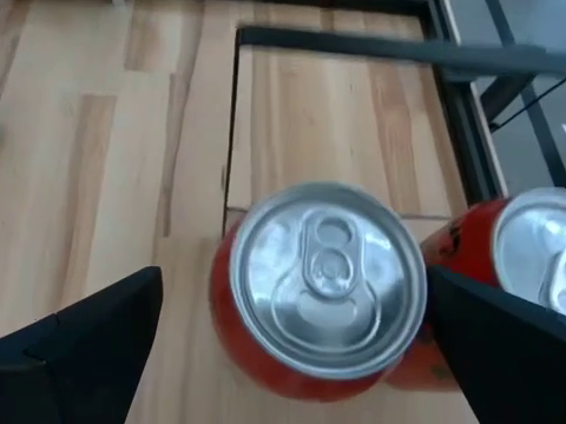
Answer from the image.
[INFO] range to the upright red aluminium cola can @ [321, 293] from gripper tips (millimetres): 12
